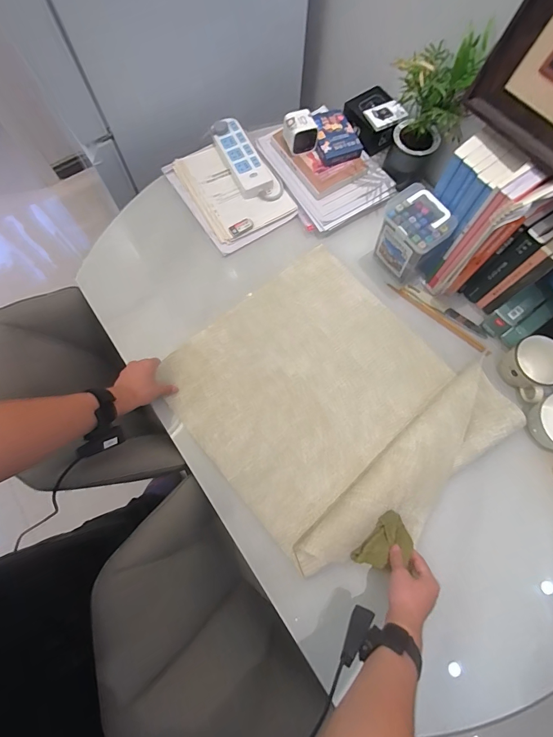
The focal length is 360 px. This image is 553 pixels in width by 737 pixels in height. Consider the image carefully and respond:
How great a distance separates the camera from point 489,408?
71.3 centimetres

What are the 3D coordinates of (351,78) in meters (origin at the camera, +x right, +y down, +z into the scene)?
(0.245, -0.944, 1.176)

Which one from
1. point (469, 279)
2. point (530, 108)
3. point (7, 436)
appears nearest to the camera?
point (7, 436)

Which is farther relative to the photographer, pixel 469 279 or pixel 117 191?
pixel 117 191

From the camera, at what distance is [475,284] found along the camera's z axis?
2.520 ft

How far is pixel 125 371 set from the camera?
2.227 ft

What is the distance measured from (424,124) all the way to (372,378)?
1.772 feet

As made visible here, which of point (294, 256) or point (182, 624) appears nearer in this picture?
point (182, 624)

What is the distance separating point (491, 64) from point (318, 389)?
1.964 feet

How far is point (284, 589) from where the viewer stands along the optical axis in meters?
0.64

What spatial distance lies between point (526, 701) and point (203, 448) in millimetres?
681

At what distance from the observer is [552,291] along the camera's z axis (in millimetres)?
724

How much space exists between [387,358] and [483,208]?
1.036 ft

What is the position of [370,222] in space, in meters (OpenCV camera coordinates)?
(0.231, -0.360, 0.892)

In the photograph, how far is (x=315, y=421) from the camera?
28.68 inches

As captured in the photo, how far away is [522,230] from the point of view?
0.61 metres

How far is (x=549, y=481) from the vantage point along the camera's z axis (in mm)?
705

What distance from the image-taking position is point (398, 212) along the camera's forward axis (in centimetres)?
69.5

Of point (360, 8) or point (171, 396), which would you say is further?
point (360, 8)

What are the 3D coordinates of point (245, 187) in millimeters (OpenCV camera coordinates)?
(-76, -438, 874)

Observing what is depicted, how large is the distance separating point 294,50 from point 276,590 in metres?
1.28

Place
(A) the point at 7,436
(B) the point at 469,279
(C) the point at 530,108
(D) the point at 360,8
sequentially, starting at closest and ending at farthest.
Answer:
(A) the point at 7,436
(C) the point at 530,108
(B) the point at 469,279
(D) the point at 360,8

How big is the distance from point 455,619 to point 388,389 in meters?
0.44
